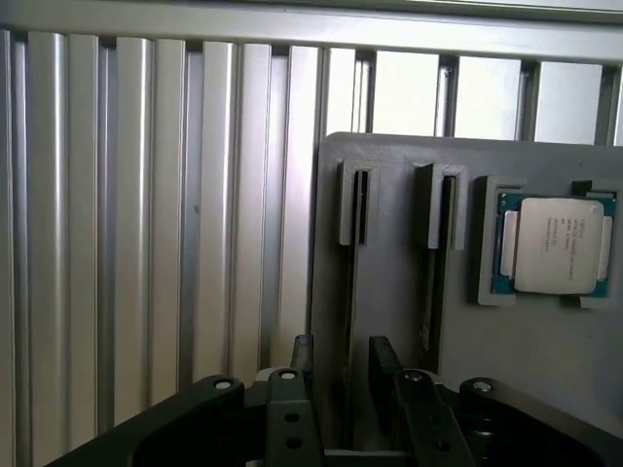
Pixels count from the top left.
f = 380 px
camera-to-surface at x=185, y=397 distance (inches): 3.7
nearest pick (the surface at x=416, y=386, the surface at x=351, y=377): surface at x=416, y=386
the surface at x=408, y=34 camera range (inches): 7.1
